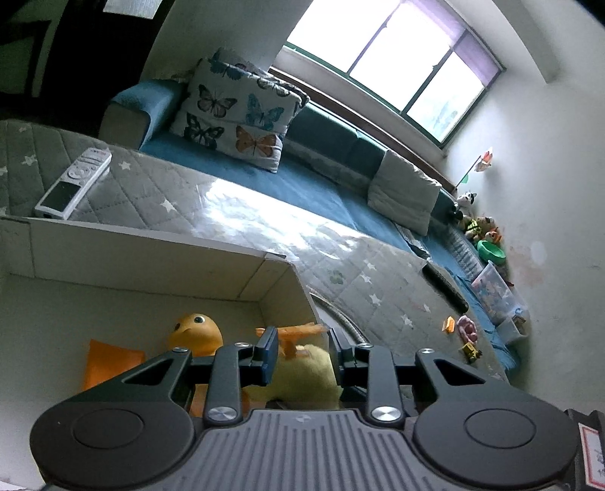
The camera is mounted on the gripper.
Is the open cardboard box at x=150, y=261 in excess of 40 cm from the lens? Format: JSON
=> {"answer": false}
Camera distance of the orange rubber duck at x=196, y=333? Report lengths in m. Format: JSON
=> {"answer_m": 0.186}
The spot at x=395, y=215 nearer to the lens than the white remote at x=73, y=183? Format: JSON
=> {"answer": false}
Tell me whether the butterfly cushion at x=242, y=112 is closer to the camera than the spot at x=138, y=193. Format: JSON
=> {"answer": false}
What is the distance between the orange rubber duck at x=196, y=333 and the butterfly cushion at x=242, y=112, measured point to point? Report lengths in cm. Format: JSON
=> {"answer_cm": 136.7}
